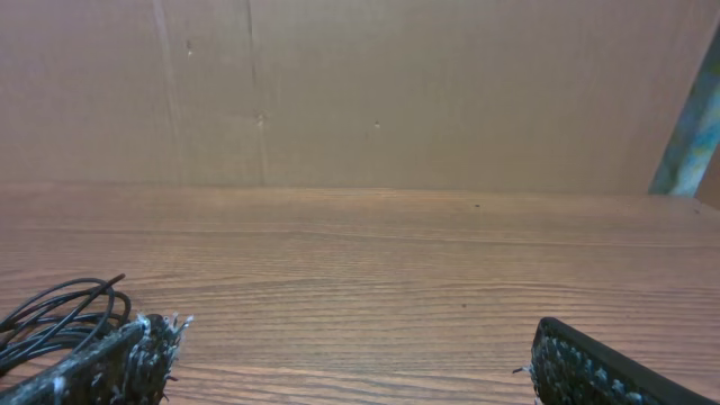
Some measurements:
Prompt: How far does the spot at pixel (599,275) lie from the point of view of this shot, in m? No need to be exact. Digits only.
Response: 0.42

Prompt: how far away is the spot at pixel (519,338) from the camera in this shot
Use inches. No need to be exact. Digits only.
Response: 13

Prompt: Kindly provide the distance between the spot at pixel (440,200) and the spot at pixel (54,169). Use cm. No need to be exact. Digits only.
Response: 69

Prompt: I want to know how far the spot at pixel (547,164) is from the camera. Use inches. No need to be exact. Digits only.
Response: 24

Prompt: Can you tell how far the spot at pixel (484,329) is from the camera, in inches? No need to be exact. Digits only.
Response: 14

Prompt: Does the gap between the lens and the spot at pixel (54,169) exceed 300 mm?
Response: yes

